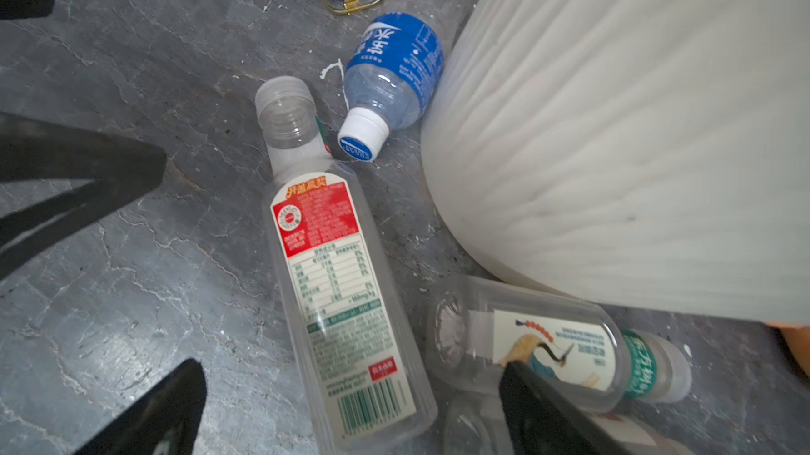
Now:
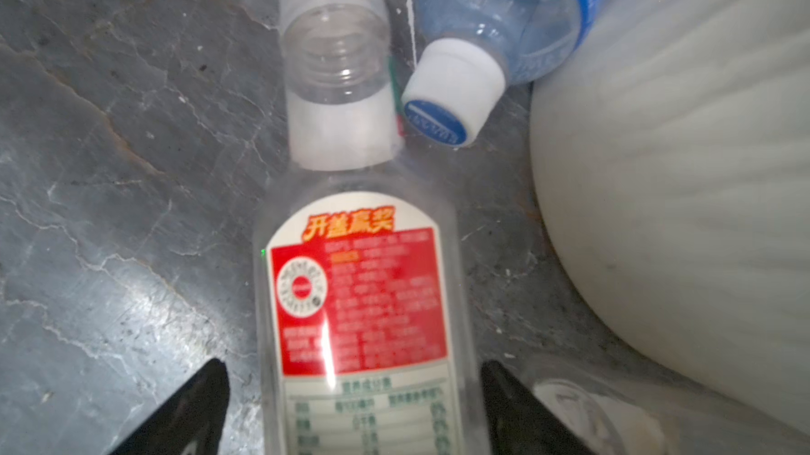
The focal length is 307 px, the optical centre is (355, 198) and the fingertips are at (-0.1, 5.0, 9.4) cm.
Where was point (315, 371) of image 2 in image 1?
[301, 250]
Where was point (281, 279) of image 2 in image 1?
[279, 217]
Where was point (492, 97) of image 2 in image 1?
[383, 135]
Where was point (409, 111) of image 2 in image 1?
[342, 143]
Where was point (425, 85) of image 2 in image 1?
[347, 129]
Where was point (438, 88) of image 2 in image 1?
[354, 131]
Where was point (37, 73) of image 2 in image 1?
[133, 140]
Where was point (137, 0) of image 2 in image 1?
[190, 98]
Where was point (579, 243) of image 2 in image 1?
[450, 212]
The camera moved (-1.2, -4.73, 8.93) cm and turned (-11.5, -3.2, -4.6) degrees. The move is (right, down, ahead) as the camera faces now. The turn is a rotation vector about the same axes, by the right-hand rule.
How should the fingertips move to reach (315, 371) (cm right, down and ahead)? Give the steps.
Same point in image 1: (301, 250)
Lens distortion: small
Without the rotation = (301, 250) rotated by (11.5, 3.2, 4.6) degrees = (318, 184)
Parallax in y = 184 - 371 = -187 px
Pixels from centre = 184 - 198 = -14 px
Depth = (focal length × move down - pixels from centre × move ahead) / parallax = (307 × (-4.73) - (-14) × 8.93) / (-187) = (-1452.11 - (-125.02)) / (-187) = -1327.09 / (-187) = 7.1 cm
Right of the camera ≈ -0.9 cm
Down from the camera ≈ 3.7 cm
Offset = (right, down, depth) - fingertips = (-0.9, 3.7, 7.1) - (-0.1, 5.0, 9.4) = (-0.8, -1.3, -2.3) cm
Between the fingers? no
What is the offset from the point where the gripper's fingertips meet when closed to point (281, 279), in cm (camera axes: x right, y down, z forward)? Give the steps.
Same point in image 1: (279, 217)
Lens distortion: small
Without the rotation = (279, 217) rotated by (11.5, 3.2, 4.6) degrees = (298, 150)
Parallax in y = 150 - 279 = -129 px
Pixels from centre = 150 - 198 = -48 px
Depth = (focal length × move down - pixels from centre × move ahead) / parallax = (307 × (-4.73) - (-48) × 8.93) / (-129) = (-1452.11 - (-428.64)) / (-129) = -1023.47 / (-129) = 7.9 cm
Right of the camera ≈ -1.9 cm
Down from the camera ≈ 1.9 cm
Offset = (right, down, depth) - fingertips = (-1.9, 1.9, 7.9) - (-0.1, 5.0, 9.4) = (-1.8, -3.1, -1.5) cm
Between the fingers? no
